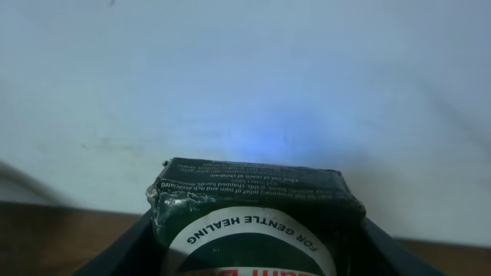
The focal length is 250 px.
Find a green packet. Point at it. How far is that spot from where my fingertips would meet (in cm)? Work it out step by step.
Where the fingertips would meet: pixel (242, 228), depth ≈ 9.5 cm
Green packet: pixel (255, 219), depth ≈ 6.8 cm
Forward = object depth - fingertip depth = 6.8 - 9.5 = -2.7 cm
Right of the fingertips ≈ 0.3 cm
Down from the fingertips ≈ -1.2 cm
Total distance = √(forward² + right² + down²) = √((-2.7)² + 0.3² + (-1.2)²) = 3.0 cm
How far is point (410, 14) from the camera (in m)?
0.147
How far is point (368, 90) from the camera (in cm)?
18.3
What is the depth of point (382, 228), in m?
0.299
